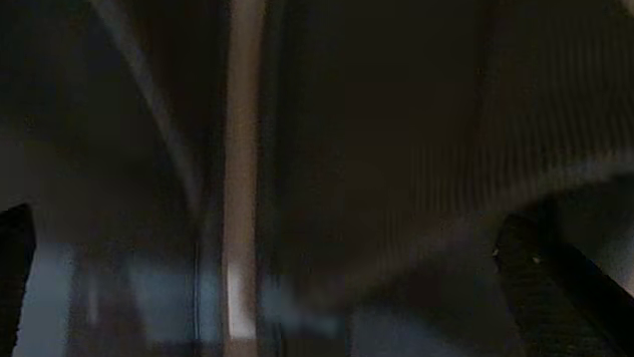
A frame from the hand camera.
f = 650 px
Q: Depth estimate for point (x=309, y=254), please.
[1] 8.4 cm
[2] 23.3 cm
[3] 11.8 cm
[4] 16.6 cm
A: [4]
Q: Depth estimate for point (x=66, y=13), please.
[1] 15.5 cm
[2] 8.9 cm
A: [1]
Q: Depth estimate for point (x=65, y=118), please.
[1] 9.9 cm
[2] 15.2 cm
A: [2]
